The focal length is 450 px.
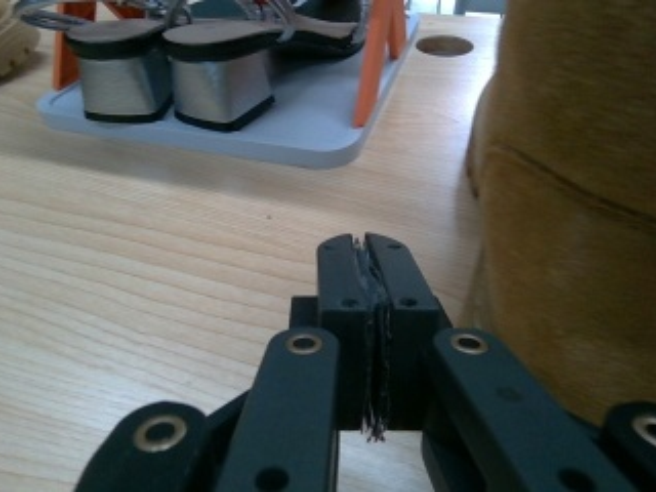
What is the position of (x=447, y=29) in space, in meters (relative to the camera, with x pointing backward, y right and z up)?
(-0.420, 0.113, 0.204)

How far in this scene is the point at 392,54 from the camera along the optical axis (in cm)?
34.1

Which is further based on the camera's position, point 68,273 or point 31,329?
point 68,273

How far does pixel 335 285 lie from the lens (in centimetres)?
8.8

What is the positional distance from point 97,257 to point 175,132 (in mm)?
101

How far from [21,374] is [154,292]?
0.193 feet

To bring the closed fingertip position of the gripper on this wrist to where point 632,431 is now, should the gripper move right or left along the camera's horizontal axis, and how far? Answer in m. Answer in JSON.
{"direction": "right", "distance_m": 0.032}

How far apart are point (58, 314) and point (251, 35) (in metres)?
0.18

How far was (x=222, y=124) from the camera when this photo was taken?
0.27 m

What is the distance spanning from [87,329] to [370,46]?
21.4 cm

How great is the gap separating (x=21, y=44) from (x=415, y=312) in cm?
45.0

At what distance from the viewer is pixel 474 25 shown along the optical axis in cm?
42.6

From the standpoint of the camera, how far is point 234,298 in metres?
0.20

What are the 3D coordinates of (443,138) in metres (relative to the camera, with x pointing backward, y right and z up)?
(-0.283, 0.073, 0.068)

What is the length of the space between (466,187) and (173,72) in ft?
0.61

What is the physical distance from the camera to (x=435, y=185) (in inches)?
9.80

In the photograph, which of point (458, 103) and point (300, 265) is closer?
point (300, 265)

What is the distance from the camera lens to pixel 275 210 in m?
0.24

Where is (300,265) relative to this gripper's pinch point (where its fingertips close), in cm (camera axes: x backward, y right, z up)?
(-9.7, -2.0, -0.1)

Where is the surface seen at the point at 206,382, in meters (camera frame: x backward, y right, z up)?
(-0.168, -0.046, -0.052)

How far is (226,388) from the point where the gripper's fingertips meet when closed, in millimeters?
83

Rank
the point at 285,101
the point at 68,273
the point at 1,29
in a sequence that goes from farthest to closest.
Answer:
the point at 1,29, the point at 285,101, the point at 68,273

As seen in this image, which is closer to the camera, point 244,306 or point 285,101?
point 244,306

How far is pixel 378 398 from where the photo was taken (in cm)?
8.4

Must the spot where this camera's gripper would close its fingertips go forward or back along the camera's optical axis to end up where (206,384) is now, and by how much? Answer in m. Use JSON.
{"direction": "forward", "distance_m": 0.054}

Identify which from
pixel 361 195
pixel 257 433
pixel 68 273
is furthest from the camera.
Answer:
pixel 361 195

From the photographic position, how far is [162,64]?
0.923 feet
